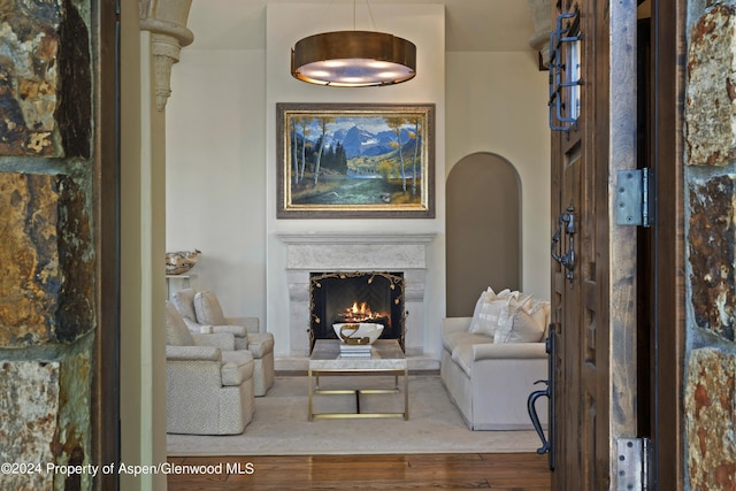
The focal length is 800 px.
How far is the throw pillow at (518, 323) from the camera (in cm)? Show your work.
Edges: (495, 330), (544, 330)
True size: about 34.9 cm
Size in pixels = 544 - 495 = 49 px
Depth = focal length * true size / size in pixels = 800 * 34.9 / 49 = 569.8 cm
